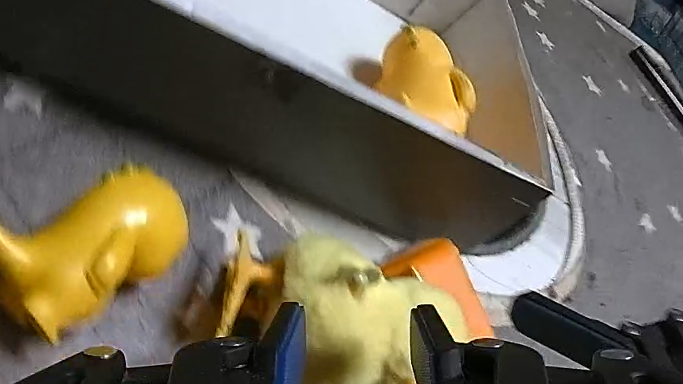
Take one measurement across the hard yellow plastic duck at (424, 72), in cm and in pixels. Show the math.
True size ~ 5.4 cm
Edges: (384, 52), (476, 98)
Size in the image = sqrt((476 - 384)**2 + (98 - 52)**2) = 103 px
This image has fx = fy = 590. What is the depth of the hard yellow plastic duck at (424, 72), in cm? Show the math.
Depth = focal length * true size / size in the image = 590 * 5.4 / 103 = 30.9 cm
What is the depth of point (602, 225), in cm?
42.2
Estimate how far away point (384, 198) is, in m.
0.263
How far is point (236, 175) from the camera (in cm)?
25.3
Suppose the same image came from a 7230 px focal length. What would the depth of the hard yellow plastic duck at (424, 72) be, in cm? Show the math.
Depth = focal length * true size / size in the image = 7230 * 5.4 / 103 = 379.0 cm
